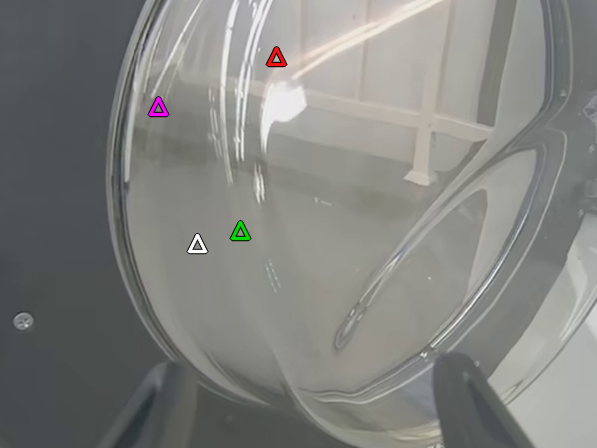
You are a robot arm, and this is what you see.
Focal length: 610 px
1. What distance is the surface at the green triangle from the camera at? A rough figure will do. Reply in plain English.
The distance between the lens and the surface at the green triangle is 250 mm.
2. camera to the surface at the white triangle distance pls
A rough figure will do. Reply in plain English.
From the viewpoint of this photo, the surface at the white triangle is 248 mm away.
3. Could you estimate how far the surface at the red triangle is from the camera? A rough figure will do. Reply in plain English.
The camera sees the surface at the red triangle at a depth of 234 mm.
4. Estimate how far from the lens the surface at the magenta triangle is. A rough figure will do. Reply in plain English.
The distance between the lens and the surface at the magenta triangle is 230 mm.
